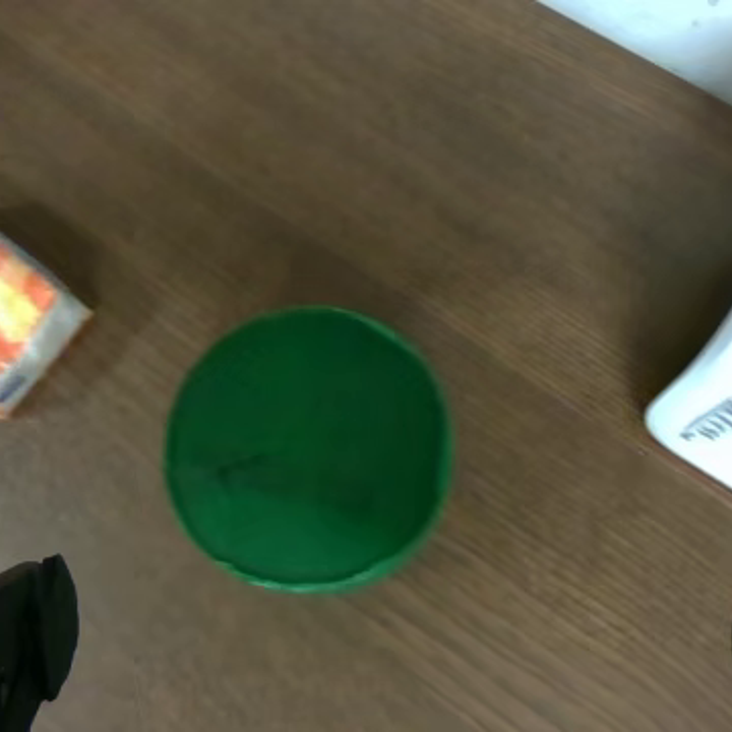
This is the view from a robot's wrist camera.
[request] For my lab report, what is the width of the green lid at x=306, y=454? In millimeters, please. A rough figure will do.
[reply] ~64 millimetres
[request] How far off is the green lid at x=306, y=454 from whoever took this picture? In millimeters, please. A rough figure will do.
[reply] ~149 millimetres
